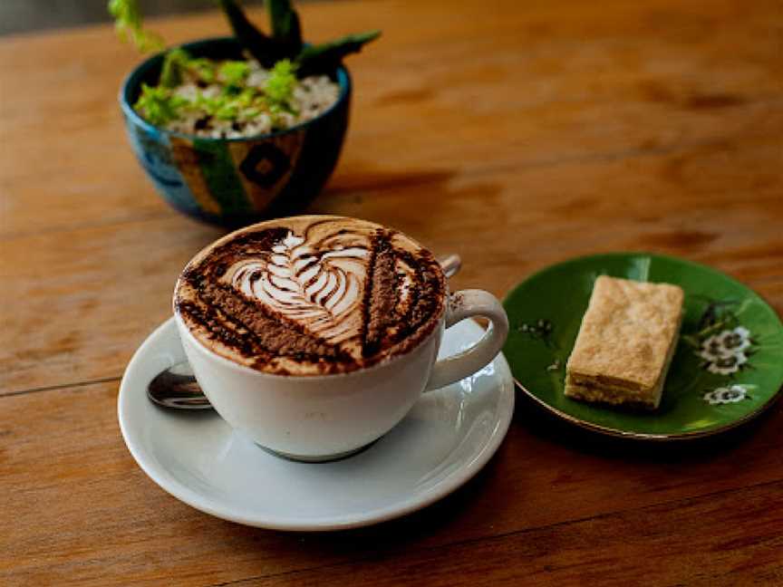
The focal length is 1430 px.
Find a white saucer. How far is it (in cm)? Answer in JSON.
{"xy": [316, 487], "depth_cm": 52.2}
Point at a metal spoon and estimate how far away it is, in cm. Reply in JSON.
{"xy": [188, 388], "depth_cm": 55.5}
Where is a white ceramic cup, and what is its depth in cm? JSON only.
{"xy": [340, 396], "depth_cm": 49.4}
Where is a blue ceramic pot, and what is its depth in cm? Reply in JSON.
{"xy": [236, 160], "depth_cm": 64.5}
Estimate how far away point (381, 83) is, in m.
0.83
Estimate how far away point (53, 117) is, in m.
0.80
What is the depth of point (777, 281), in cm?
65.0
